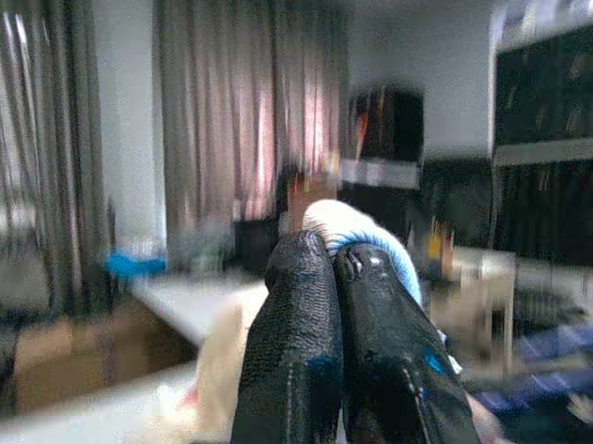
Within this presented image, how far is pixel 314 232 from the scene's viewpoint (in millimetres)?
94

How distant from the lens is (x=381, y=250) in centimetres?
8.4

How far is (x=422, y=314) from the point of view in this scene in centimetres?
6.8

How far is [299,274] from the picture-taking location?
73 millimetres

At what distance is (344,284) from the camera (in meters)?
0.075

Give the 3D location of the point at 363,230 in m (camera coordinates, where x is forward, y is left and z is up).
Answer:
(0.095, -0.016, -0.002)

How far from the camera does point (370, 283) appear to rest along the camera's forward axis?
7.1cm

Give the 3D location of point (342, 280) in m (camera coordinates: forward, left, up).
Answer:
(0.077, -0.009, -0.012)

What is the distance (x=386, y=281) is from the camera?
7.3 cm

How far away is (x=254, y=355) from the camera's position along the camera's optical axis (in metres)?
0.062

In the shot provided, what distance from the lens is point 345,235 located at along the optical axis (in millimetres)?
93

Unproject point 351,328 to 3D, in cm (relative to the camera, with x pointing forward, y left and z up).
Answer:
(6.5, -0.9, -1.8)
